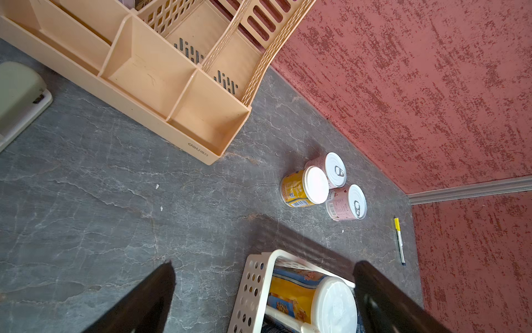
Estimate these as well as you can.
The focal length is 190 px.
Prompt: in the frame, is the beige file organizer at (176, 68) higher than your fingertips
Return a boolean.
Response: True.

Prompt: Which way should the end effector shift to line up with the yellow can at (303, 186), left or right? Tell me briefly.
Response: The yellow can at (303, 186)? right.

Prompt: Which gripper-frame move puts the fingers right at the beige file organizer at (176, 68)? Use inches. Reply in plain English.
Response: 4.5 inches left, 3.3 inches up and 8.1 inches forward, relative to the hand.

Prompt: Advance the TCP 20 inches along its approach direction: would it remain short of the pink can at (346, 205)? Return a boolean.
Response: False

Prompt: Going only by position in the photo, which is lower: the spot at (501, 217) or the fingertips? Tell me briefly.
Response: In the photo, the fingertips appear lower than the spot at (501, 217).

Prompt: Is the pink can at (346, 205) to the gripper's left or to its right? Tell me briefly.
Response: Right, I think.

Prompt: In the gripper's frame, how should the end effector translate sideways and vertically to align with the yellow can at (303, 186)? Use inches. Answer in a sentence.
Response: It's 2.8 inches right and 3.7 inches down in the gripper's frame.

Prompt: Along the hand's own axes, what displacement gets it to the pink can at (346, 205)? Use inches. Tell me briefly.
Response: Shift 7.3 inches right, 7.0 inches down and 10.8 inches forward.

